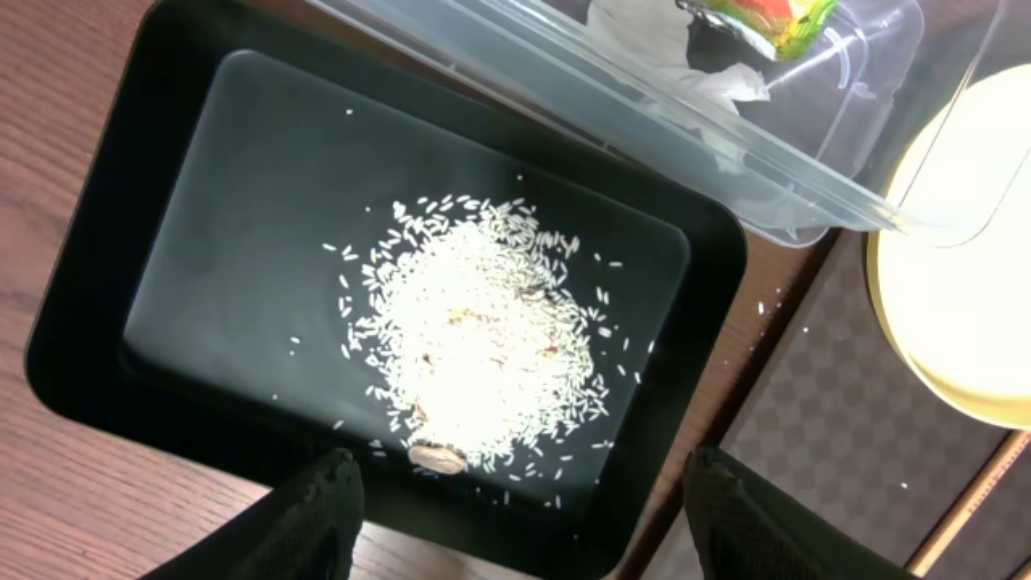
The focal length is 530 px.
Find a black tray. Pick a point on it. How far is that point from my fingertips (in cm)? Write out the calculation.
Where the fingertips would meet: at (514, 476), depth ≈ 9.5 cm
Black tray: at (184, 295), depth ≈ 25.3 cm
Ahead = object depth − fingertip depth = 25.3 − 9.5 = 15.8 cm
Right of the fingertips ≈ -16.2 cm
Down from the fingertips ≈ -3.1 cm
Distance = √(ahead² + right² + down²) = √(15.8² + (-16.2)² + (-3.1)²) = 22.8 cm
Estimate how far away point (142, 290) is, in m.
0.251
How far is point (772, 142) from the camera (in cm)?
16.4
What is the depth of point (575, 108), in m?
0.243
